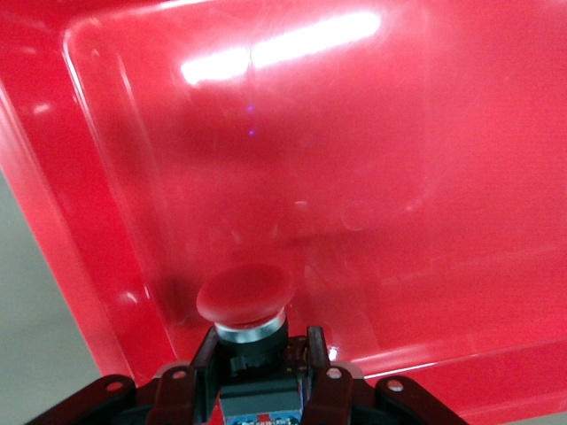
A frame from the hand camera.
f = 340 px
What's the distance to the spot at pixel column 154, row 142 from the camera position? Approx. 15.4cm.
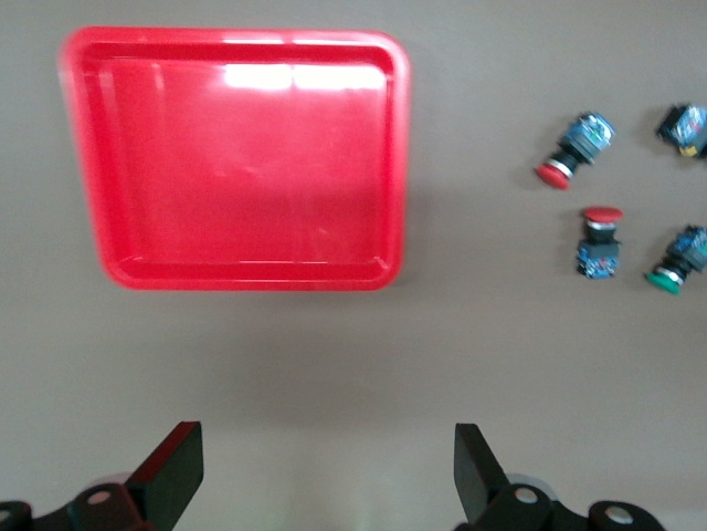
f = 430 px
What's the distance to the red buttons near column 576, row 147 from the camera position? Approx. 44.4cm.
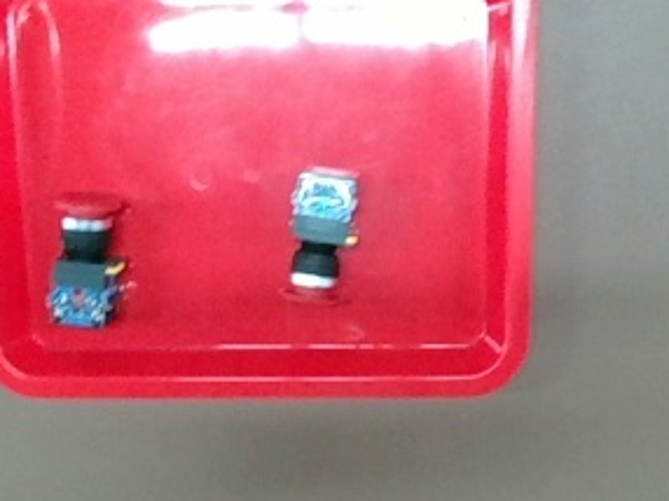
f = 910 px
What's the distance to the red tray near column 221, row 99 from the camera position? Approx. 55.2cm.
